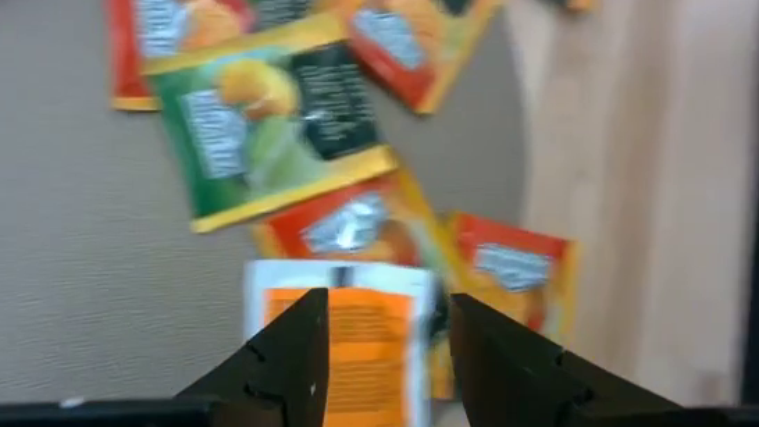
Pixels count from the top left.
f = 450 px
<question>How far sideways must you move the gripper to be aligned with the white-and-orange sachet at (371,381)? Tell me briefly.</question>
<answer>0.4 centimetres left, roughly.</answer>
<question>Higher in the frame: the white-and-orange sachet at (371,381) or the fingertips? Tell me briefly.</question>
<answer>In the frame, the fingertips appear higher than the white-and-orange sachet at (371,381).</answer>
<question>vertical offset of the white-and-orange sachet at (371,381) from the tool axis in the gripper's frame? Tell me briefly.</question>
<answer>Estimate: 5.3 centimetres down.</answer>
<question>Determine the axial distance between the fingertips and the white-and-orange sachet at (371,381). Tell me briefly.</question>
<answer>Approximately 4.1 centimetres.</answer>
